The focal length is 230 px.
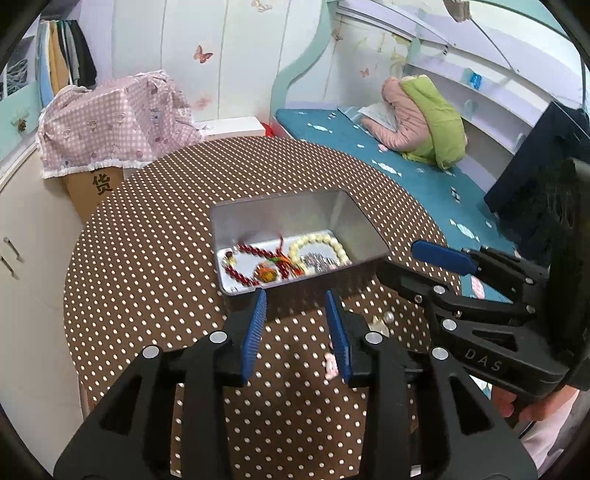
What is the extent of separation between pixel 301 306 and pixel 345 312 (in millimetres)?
99

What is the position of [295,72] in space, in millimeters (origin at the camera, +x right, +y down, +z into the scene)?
(1, -1131, 1259)

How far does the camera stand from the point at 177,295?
0.199m

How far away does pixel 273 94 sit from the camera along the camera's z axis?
1341 mm

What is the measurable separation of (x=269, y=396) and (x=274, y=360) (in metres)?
0.032

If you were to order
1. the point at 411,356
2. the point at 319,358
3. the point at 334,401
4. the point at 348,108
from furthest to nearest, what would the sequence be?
the point at 348,108
the point at 319,358
the point at 334,401
the point at 411,356

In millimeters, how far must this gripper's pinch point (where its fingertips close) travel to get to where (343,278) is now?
60

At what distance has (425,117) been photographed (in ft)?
3.301

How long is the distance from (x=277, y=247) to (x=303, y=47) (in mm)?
1574

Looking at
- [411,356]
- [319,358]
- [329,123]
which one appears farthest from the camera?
[329,123]

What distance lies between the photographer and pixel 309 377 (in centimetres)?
16.5

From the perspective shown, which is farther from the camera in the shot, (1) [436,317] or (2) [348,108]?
(2) [348,108]

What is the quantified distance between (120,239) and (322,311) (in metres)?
0.267

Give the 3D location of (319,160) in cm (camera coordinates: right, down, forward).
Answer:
(4.6, -14.9, 41.6)

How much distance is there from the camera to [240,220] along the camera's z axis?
21.9 cm

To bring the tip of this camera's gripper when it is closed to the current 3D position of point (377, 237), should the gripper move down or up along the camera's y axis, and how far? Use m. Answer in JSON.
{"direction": "up", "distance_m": 0.035}

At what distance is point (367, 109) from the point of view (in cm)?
130.2

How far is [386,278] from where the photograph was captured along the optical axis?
138 mm

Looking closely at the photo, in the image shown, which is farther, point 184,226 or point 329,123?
point 329,123

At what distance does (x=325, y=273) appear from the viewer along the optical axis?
6.21 inches

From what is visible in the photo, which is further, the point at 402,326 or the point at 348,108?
the point at 348,108

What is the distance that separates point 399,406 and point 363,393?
0.485ft

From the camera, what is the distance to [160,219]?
0.867ft

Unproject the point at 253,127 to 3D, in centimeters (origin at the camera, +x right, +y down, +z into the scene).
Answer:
(-26.0, -69.1, 128.5)

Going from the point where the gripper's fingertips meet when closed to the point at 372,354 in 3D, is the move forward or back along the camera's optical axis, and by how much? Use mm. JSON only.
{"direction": "back", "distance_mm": 62}

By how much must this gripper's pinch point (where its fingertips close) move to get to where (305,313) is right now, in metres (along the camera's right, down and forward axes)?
(0.011, 0.036, 0.076)

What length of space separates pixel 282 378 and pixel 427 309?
129mm
